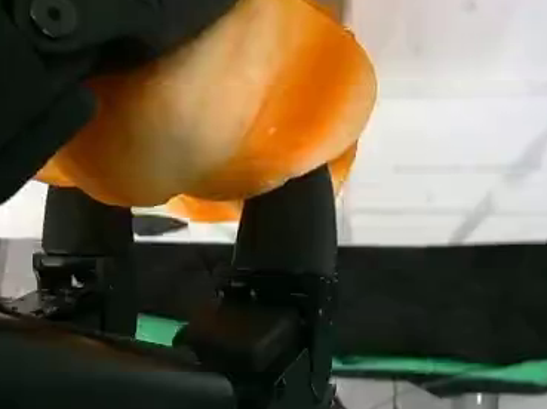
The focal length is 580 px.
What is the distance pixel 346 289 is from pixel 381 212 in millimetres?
464

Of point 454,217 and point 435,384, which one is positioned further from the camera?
point 435,384

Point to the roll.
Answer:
(237, 97)

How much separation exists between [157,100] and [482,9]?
3.89 inches

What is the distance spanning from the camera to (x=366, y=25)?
0.161 m

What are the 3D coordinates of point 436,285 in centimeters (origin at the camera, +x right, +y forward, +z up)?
(21.5, 78.1, -10.8)

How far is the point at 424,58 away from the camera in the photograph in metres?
0.179

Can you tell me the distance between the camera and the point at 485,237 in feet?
1.412

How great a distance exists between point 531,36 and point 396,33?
0.119 ft

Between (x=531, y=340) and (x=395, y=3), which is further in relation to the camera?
(x=531, y=340)

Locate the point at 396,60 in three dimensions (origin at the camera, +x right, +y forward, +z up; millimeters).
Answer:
(37, 180, 44)

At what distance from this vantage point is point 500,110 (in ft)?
0.701

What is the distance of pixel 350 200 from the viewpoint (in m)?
0.343

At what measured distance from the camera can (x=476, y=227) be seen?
39.9cm

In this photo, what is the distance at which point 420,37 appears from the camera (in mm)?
167

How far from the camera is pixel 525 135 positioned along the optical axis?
237mm

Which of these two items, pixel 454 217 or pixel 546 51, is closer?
pixel 546 51

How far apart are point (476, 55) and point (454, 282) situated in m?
0.642
